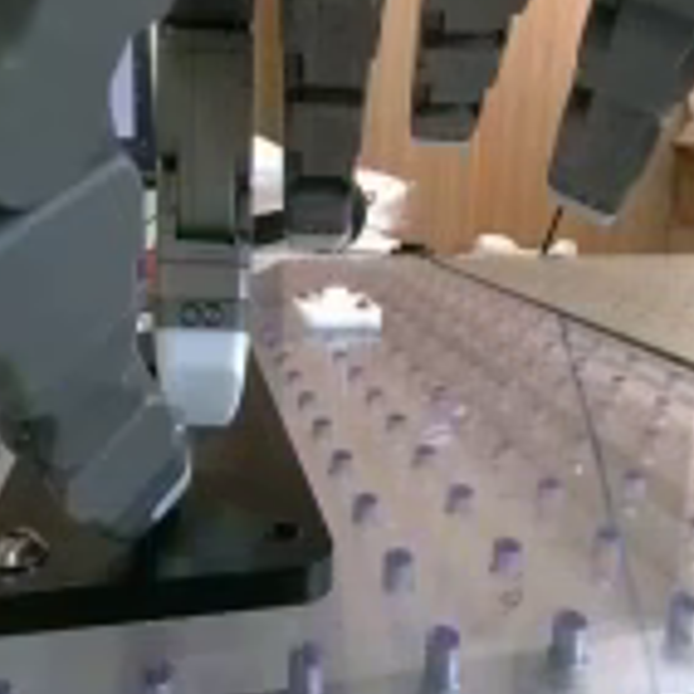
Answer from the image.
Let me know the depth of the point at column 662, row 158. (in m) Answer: That's 3.223 m.
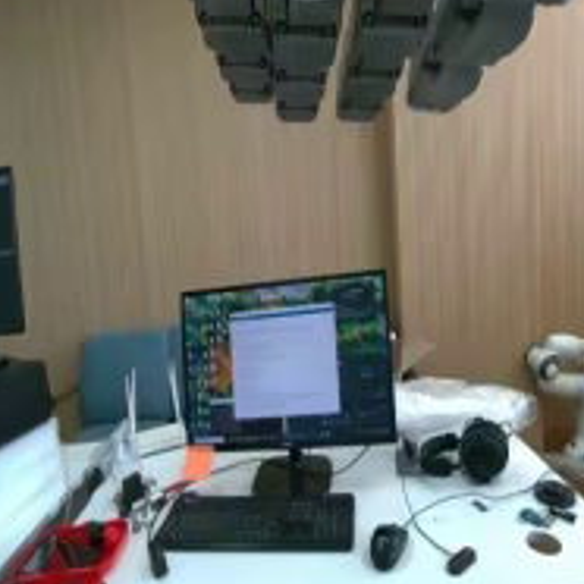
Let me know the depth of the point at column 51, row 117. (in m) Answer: That's 2.723 m.
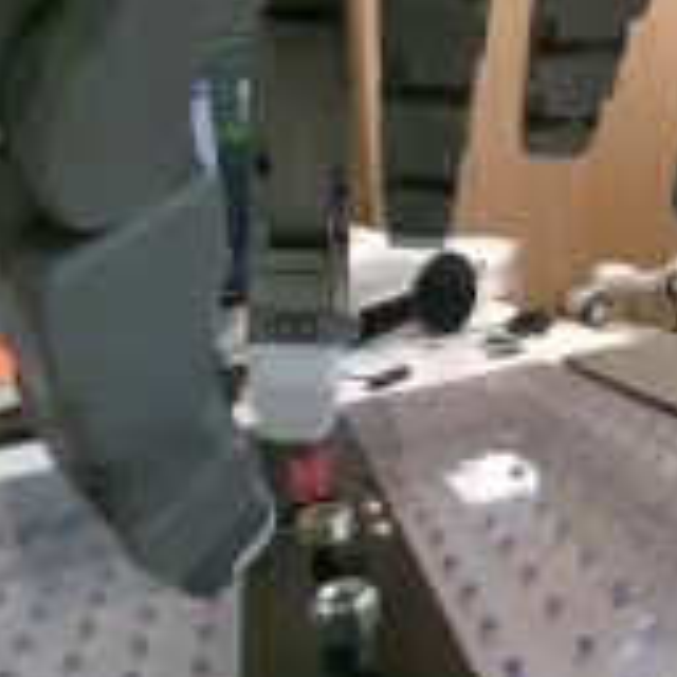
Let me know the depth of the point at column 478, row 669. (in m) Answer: That's 0.222 m.
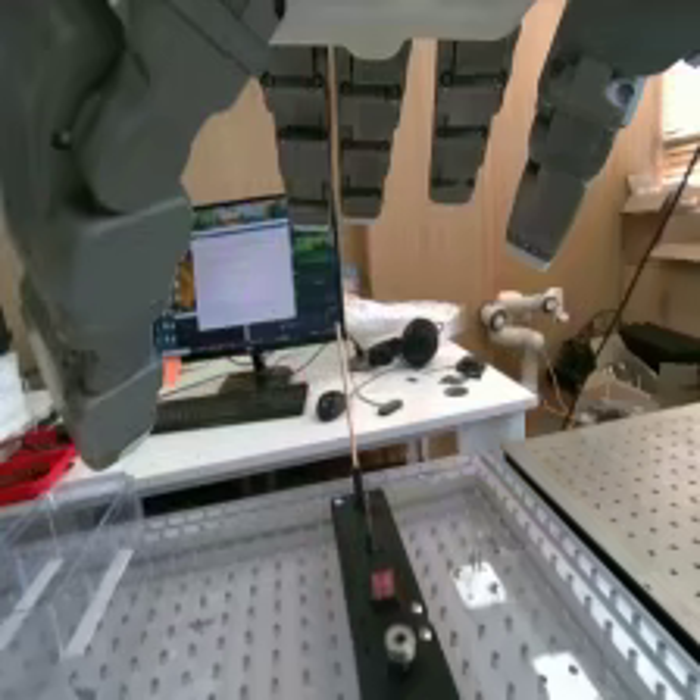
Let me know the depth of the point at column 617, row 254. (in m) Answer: That's 3.087 m.
